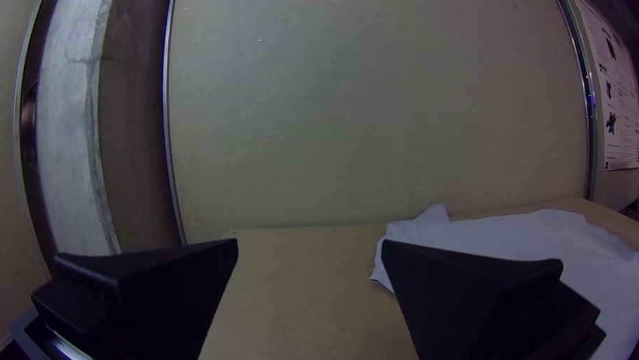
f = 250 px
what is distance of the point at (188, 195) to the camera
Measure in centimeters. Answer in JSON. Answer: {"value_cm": 61.2}
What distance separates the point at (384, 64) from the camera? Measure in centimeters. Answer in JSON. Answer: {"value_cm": 52.0}
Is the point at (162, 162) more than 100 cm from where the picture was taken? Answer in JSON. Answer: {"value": false}
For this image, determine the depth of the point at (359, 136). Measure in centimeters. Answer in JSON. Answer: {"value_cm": 55.6}
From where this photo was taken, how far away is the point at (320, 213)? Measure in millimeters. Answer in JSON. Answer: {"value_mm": 593}
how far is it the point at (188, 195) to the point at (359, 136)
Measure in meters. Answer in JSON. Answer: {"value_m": 0.482}
